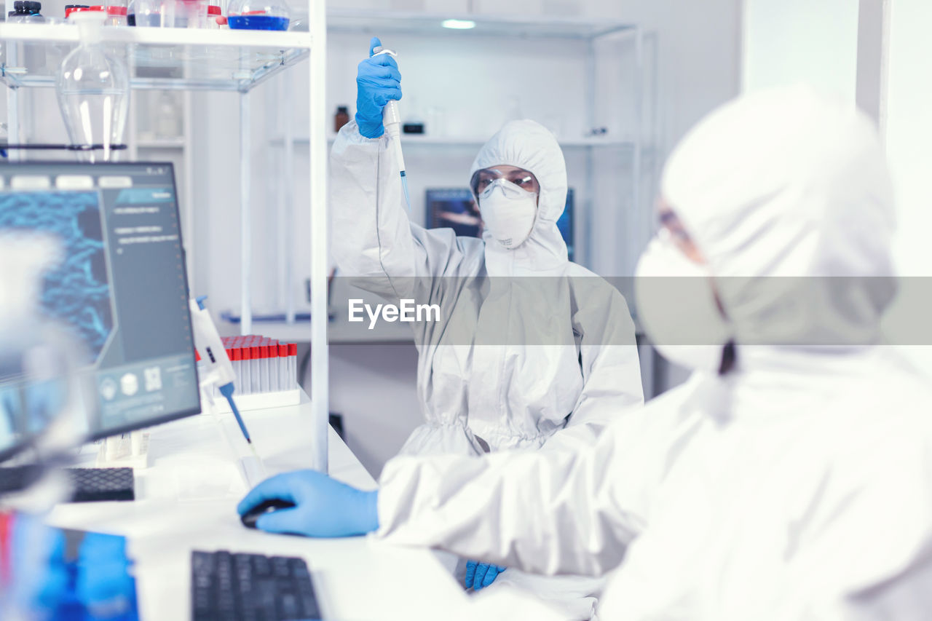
1. What gripper opening do I need for the laboratory bottle at column 92, row 92, in m? Round it.
0.1 m.
2. How far is the blue nitrile glove at column 313, row 505 from where the picture was taken, in m? Round it.
1.5 m.
3. From the image, estimate how long the laboratory bottle at column 92, row 92 really is. Measure in m. Round it.
0.2 m.
4. What's the distance from my viewpoint to the blue pipette at column 395, row 126, in m? Round it.
2.0 m.
